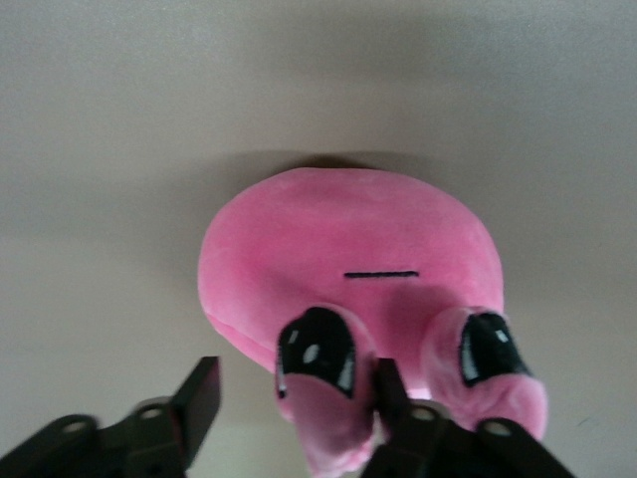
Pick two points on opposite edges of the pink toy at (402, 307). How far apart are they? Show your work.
Physical size ≈ 14.2 cm
Edges: (253, 359), (501, 274)
Size in pixels = √((501 − 253)² + (359 − 274)²) = 262 px
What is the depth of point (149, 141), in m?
0.26
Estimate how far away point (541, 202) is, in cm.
31.4
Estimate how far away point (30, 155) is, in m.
0.26
